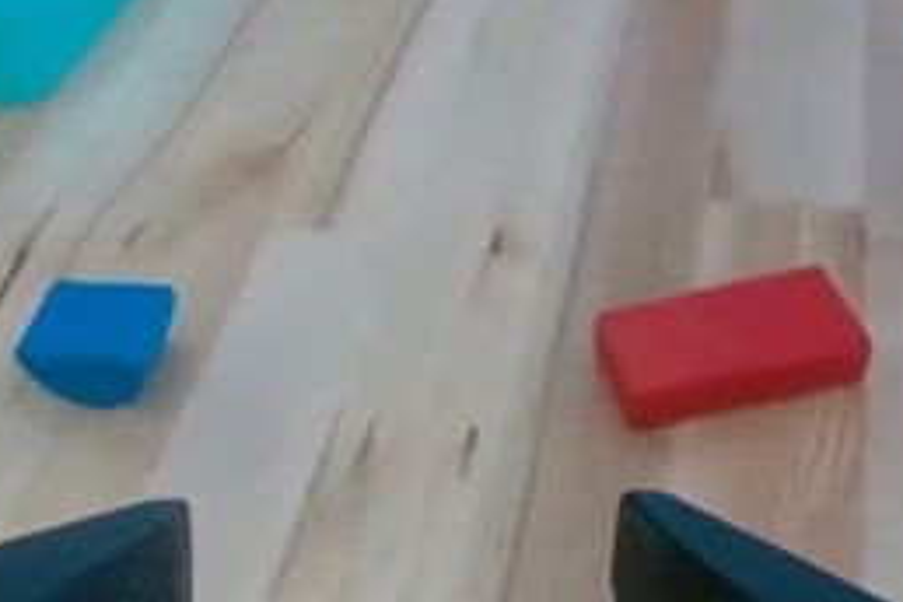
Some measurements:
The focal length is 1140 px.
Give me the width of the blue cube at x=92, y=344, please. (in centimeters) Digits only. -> 4.0
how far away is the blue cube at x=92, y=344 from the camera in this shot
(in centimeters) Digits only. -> 31.4
